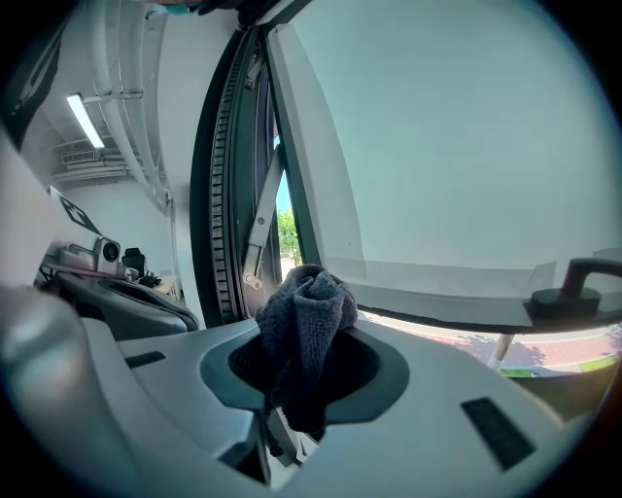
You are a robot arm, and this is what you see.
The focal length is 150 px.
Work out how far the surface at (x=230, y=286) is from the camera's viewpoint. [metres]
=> Approximately 0.184 m.
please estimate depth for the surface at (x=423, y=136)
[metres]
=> 0.129 m.
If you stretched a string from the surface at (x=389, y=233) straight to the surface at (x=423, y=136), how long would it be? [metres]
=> It comes to 0.137 m.
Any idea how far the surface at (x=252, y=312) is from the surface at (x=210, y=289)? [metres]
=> About 0.073 m apart.
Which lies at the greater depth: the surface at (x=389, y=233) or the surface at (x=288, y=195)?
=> the surface at (x=288, y=195)
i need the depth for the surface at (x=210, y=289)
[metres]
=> I'd estimate 0.188 m.
